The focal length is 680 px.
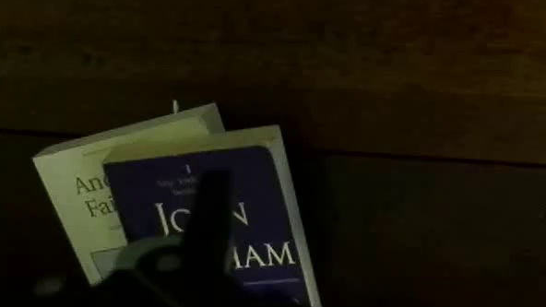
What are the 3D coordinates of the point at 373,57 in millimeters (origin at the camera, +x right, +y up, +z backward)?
(58, 55, -385)

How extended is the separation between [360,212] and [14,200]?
0.811ft

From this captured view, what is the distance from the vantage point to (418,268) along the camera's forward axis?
0.41m

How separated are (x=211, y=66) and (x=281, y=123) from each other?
0.185ft

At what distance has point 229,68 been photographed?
416 millimetres

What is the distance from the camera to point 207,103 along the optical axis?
427 millimetres

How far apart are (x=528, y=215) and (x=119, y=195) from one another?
0.24m

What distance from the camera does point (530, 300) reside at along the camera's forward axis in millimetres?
403

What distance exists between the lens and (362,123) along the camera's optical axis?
397 mm

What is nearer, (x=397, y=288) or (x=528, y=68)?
(x=528, y=68)

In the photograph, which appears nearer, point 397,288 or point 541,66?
point 541,66

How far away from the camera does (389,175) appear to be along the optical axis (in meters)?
0.40

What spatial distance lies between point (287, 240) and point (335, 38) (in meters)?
0.12

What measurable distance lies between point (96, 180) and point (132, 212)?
4.7 cm

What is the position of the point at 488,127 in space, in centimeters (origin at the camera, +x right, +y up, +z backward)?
(12.1, 1.5, -37.6)

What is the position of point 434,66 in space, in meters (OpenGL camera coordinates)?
(0.091, 0.049, -0.375)

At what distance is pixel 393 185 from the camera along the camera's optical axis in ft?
1.31

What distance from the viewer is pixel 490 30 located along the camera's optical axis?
1.177 feet

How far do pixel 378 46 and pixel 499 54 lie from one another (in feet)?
0.22

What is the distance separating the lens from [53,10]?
0.44 m

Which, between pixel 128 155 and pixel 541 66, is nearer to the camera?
pixel 541 66
